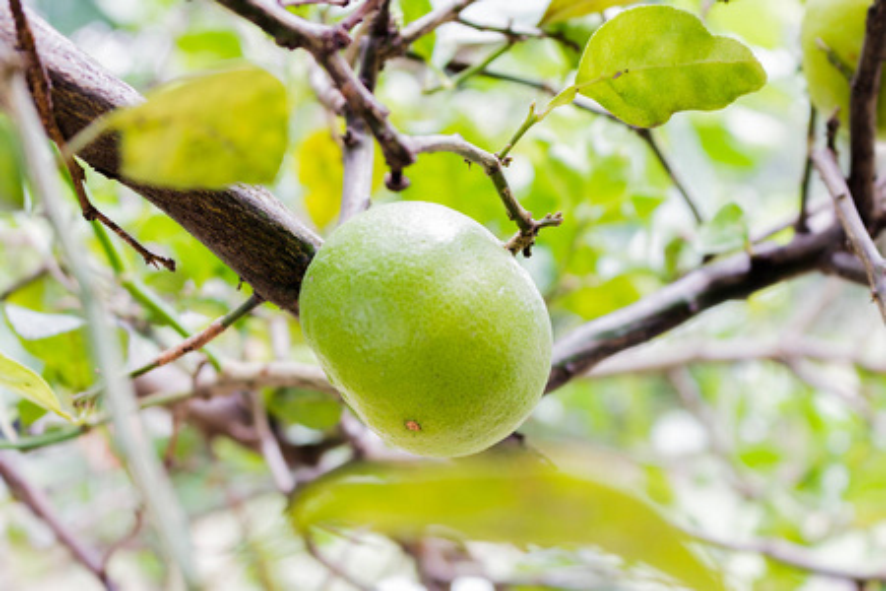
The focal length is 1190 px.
Prompt: Hey, how wide's the unripe fruit on branch seen at (428, 328)?
Response: 65 mm

Prompt: How wide must the gripper open to fit around the green leaf seen at (207, 131)?
Response: 23 mm

Prompt: So how far away from us is the green leaf seen at (207, 131) in this picture?
Response: 248 mm

